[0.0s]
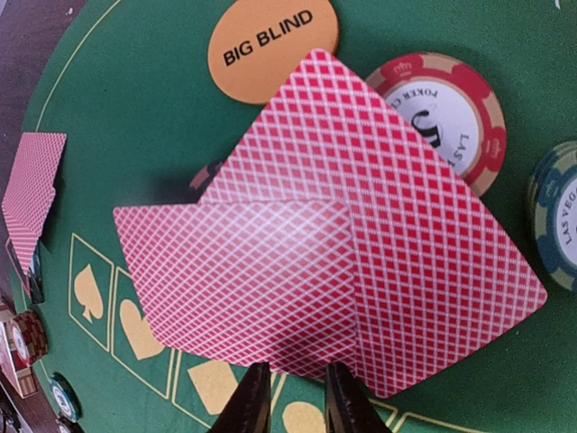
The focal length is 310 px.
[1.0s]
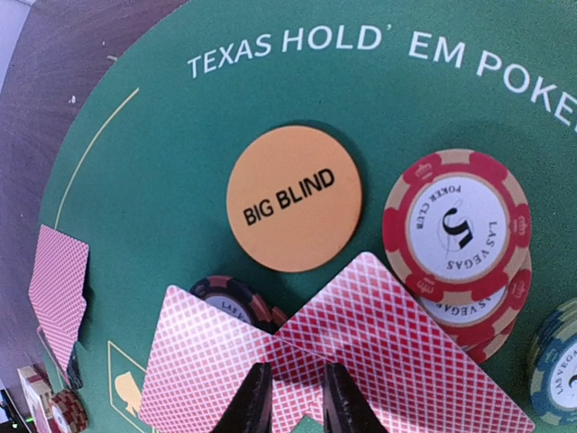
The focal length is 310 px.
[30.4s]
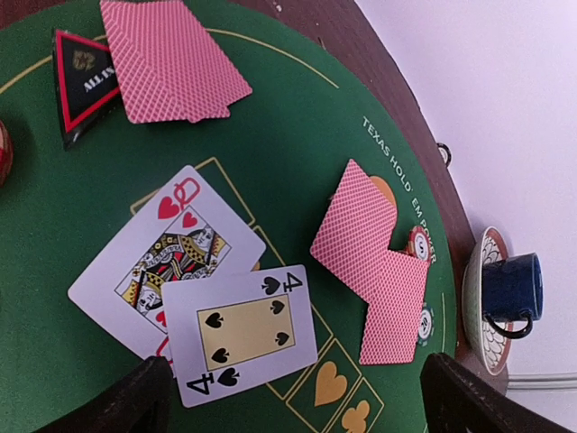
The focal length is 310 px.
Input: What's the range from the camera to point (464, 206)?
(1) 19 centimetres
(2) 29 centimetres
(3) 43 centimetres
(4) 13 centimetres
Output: (3)
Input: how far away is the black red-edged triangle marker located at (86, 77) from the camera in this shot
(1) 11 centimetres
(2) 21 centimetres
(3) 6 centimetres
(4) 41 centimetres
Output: (1)
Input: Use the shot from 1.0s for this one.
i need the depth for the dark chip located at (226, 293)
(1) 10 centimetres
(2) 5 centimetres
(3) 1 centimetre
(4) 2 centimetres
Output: (1)
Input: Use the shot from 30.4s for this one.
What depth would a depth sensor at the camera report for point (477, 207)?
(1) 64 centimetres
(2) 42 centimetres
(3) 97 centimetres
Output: (2)
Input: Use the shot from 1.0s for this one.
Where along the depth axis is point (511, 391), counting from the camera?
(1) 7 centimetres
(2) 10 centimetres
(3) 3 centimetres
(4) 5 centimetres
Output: (1)
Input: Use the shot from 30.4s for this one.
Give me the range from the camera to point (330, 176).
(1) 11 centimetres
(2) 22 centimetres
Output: (2)
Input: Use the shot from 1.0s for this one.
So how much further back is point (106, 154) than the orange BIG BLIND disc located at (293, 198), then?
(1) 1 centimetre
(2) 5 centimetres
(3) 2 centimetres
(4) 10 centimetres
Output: (2)
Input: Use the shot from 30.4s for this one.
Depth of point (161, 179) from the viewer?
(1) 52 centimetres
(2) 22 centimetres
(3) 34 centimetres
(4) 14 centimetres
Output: (4)
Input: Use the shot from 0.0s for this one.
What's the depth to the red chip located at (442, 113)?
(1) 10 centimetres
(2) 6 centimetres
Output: (2)
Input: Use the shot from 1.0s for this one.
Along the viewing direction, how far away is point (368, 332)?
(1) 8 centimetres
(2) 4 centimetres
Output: (1)
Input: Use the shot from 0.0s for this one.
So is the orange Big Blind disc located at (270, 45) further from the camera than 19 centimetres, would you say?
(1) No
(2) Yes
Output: (1)
